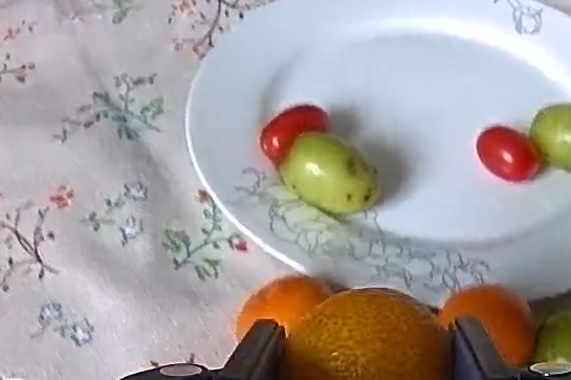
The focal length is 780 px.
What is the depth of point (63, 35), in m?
0.36
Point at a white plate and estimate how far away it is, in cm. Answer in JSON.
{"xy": [414, 65], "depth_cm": 36.7}
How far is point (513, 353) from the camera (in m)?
0.23
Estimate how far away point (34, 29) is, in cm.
36.5
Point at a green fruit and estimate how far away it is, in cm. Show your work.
Pixel: (321, 169)
Edges: (289, 150), (374, 202)
Size in pixels = sqrt((374 - 289)^2 + (202 - 150)^2) = 100 px
Real size ≈ 3.6 cm
Distance from the camera = focal length * real size / size in pixels = 780 * 3.6 / 100 = 28.1 cm
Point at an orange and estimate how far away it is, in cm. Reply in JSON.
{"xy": [368, 363], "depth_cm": 13.1}
